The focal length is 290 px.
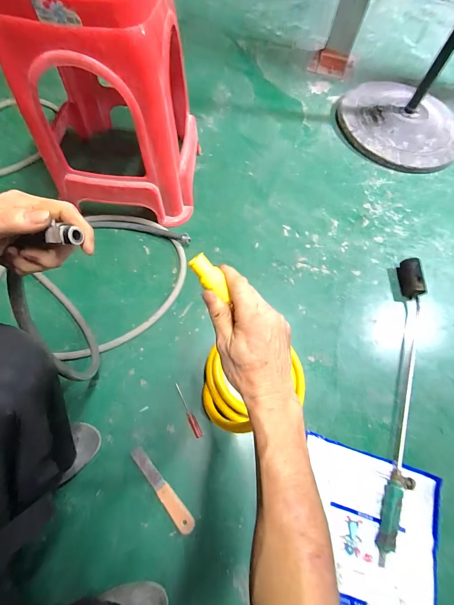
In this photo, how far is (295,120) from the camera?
1033 millimetres

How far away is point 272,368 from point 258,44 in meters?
1.504

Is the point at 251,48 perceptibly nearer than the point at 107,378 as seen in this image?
No

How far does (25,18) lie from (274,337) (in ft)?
2.013

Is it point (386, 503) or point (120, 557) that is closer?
point (120, 557)

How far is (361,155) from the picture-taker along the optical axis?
3.243 feet

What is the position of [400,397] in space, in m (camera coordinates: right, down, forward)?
(0.408, 0.224, 0.674)

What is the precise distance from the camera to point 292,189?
2.963 ft

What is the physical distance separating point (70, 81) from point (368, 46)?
1.308 metres

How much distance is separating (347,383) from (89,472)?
1.926ft

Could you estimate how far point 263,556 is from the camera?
8.88 inches

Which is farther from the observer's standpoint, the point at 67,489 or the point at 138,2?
the point at 67,489

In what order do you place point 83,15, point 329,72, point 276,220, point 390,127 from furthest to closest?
1. point 329,72
2. point 390,127
3. point 276,220
4. point 83,15

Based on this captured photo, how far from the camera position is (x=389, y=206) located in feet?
2.968

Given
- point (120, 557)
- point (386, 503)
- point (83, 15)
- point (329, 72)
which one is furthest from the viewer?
point (329, 72)

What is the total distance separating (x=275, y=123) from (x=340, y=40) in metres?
0.387

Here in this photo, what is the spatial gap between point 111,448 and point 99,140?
0.897 meters

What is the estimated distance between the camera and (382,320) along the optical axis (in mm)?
746

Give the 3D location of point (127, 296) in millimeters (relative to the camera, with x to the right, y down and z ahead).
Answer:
(-258, -17, 742)

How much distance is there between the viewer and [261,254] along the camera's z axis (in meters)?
0.802

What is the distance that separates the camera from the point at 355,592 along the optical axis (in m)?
0.519

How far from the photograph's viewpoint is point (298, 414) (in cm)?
28.0

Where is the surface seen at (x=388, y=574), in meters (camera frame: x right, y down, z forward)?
(0.304, 0.510, 0.536)
